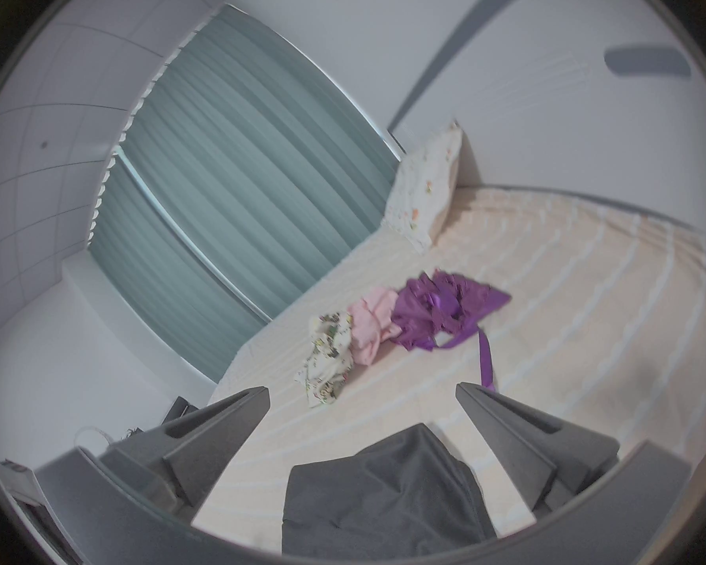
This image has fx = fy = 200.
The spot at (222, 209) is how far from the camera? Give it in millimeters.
1478 millimeters

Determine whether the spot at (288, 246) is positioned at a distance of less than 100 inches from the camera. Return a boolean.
true

